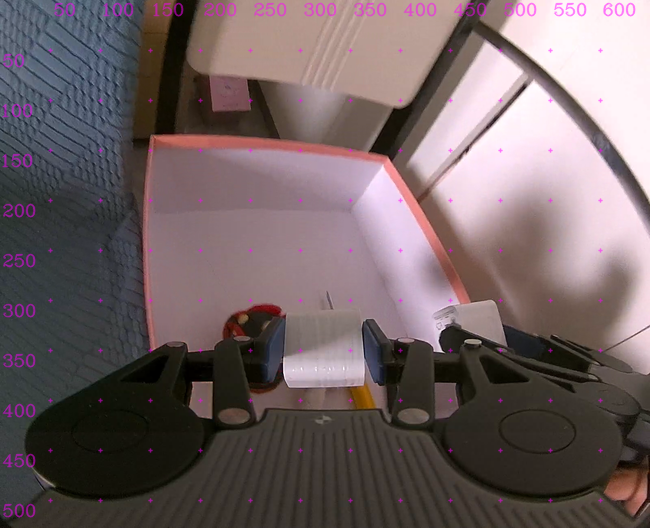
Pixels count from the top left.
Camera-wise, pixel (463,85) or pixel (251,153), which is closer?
Pixel (251,153).
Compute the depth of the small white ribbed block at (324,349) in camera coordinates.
13.3 cm.
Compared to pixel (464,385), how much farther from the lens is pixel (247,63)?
17.5 cm.
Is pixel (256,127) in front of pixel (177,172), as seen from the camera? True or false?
False.
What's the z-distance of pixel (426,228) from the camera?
35.3 cm.
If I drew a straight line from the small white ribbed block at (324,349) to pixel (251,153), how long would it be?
25.5 cm.
